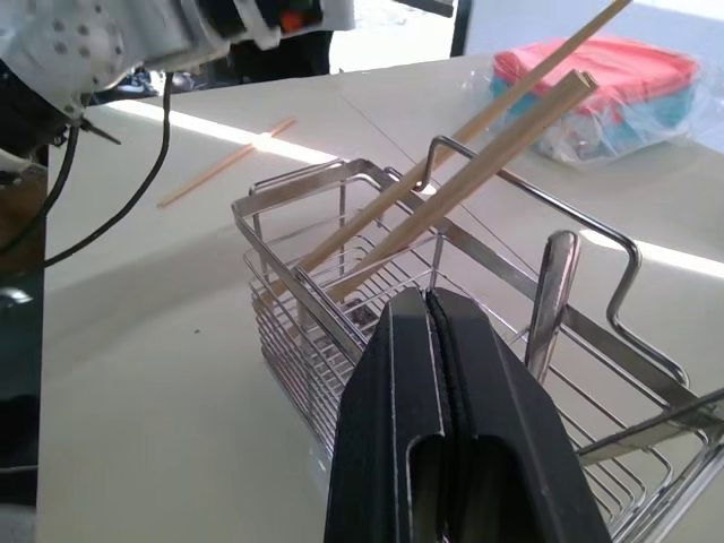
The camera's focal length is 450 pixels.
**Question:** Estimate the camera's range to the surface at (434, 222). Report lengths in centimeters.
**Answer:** Roughly 22 cm.

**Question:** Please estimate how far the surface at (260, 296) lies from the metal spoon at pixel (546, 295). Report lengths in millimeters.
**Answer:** Roughly 156 mm.

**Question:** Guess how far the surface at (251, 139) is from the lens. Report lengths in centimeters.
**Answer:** Roughly 57 cm.

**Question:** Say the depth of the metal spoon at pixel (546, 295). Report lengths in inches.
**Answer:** Roughly 6 in.

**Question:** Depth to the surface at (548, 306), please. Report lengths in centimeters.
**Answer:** Roughly 16 cm.

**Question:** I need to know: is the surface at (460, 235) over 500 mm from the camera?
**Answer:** No.

